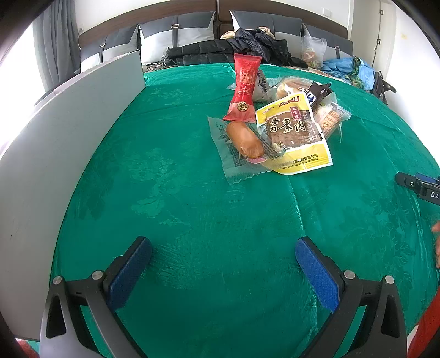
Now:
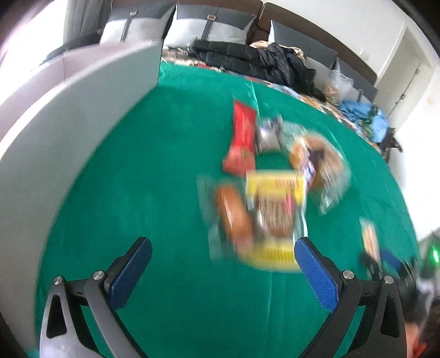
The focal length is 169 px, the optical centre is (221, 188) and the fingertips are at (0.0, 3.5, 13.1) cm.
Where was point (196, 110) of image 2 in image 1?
[184, 90]
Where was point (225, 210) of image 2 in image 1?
[236, 137]
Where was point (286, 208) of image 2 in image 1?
[294, 119]
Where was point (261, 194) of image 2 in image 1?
[270, 116]
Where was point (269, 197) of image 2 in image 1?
[277, 116]
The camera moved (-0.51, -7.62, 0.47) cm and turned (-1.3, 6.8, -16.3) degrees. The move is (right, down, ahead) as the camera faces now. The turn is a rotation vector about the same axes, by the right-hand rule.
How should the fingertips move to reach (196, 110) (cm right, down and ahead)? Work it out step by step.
In image 1: (184, 90)
Lens distortion: too large to triangulate
Depth by eye ≈ 25.7 cm
Right of the camera ≈ -4.3 cm
Down from the camera ≈ -13.1 cm
From the fingertips = (right, down, depth) − fingertips = (-4.3, -13.1, 25.7) − (0.0, 3.5, 13.1) = (-4.3, -16.6, 12.6) cm
Between the fingers? no
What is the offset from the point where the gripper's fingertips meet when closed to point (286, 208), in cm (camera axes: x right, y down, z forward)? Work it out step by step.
In image 1: (294, 119)
Lens distortion: too large to triangulate
Depth by eye ≈ 15.9 cm
Right of the camera ≈ 6.4 cm
Down from the camera ≈ 2.0 cm
From the fingertips = (right, down, depth) − fingertips = (6.4, 2.0, 15.9) − (0.0, 3.5, 13.1) = (6.4, -1.5, 2.8) cm
Between the fingers? no
